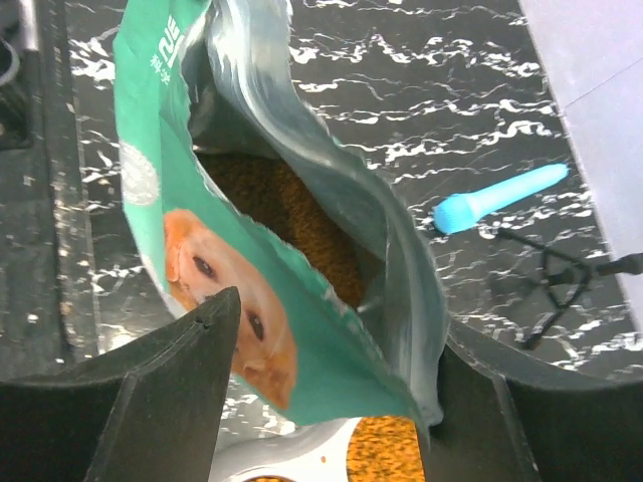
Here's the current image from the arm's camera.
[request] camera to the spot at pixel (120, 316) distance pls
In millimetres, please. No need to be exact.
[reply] ~416 mm
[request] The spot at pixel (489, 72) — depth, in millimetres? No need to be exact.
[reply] ~625 mm
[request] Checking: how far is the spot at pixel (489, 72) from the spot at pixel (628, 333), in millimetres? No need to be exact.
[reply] ~446 mm
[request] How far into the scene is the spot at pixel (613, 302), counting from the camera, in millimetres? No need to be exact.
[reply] ~573 mm
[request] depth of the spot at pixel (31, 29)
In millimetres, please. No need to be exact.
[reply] ~468 mm
